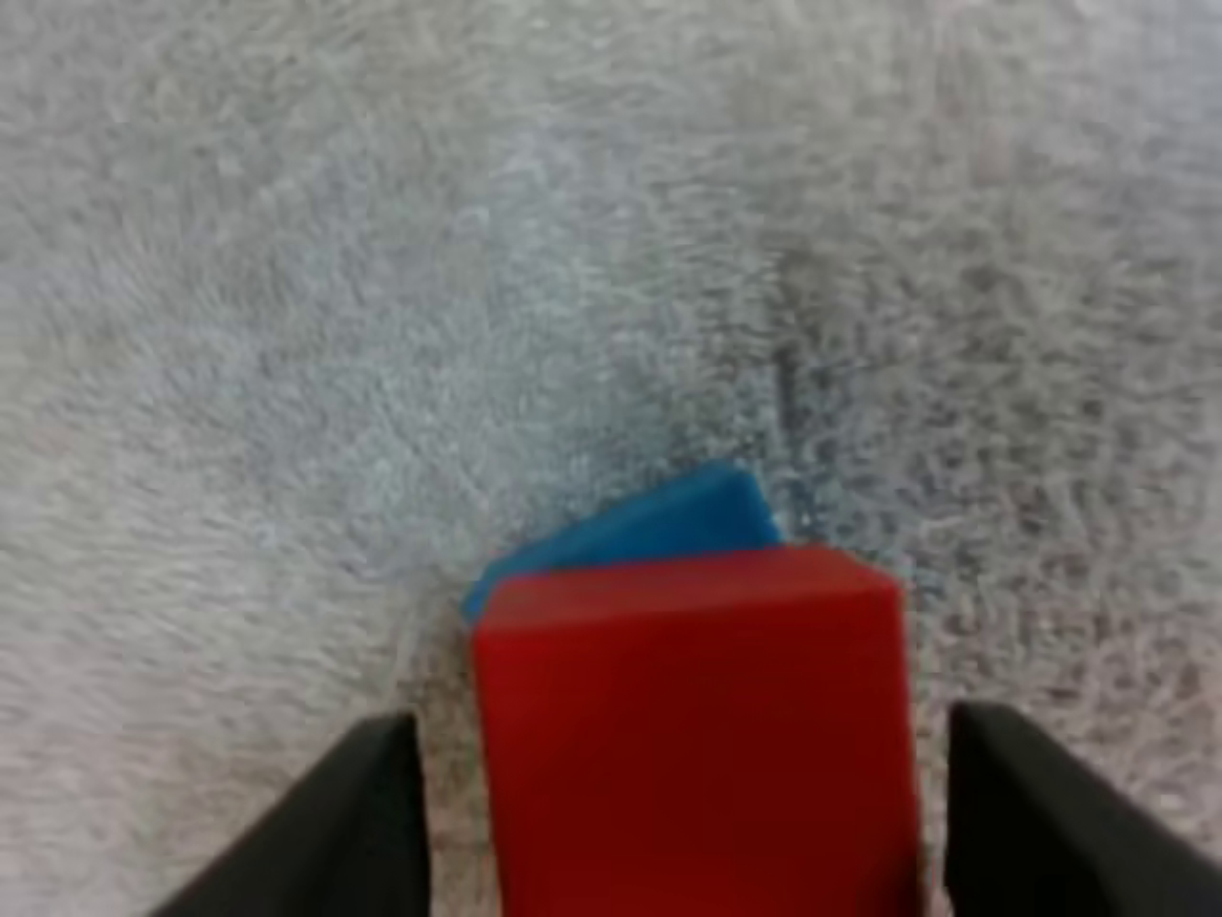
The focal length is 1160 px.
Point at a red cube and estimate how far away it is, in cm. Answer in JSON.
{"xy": [697, 744], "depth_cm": 10.7}
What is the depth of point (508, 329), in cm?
17.0
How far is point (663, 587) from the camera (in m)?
0.119
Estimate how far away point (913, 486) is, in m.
0.174
